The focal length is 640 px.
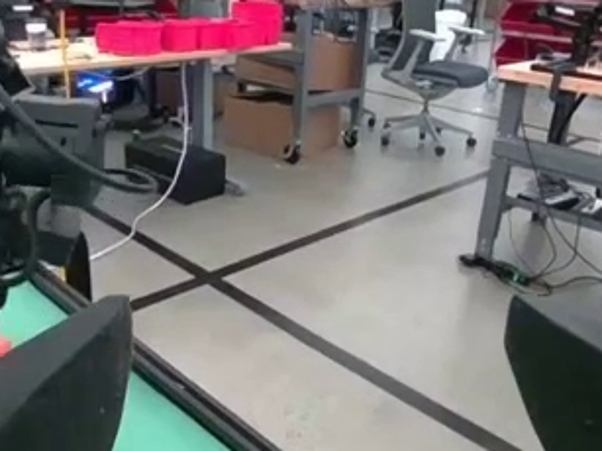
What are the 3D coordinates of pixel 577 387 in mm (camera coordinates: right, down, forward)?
(38, 22, 89)

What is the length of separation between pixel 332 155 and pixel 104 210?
1.53 m

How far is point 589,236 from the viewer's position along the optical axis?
122.12 inches

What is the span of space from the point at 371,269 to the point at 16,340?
2124 millimetres

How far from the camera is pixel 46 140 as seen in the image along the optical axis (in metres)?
0.41

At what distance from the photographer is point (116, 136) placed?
4.03 m

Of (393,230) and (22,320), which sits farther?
(393,230)

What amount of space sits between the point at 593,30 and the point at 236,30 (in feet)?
4.99

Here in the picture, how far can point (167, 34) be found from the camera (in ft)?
8.89

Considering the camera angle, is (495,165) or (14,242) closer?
(14,242)

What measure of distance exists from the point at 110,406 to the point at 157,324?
215.2cm

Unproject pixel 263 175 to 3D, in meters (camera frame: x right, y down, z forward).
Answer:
(-0.215, -0.281, 3.537)

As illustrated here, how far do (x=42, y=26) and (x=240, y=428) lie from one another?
256.4cm

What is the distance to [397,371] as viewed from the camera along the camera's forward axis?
2.04 m

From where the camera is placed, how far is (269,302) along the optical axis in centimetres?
234.5

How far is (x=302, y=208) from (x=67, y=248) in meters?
2.65

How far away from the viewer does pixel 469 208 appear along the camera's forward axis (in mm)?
3326

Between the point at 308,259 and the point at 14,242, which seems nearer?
the point at 14,242

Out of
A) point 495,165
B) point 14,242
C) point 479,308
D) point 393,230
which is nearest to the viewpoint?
point 14,242

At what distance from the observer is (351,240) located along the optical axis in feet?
9.45

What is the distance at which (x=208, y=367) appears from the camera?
1.97m

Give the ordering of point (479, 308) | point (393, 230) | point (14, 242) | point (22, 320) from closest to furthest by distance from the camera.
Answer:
point (14, 242) → point (22, 320) → point (479, 308) → point (393, 230)

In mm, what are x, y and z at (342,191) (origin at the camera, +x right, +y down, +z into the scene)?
(213, -185, 3398)
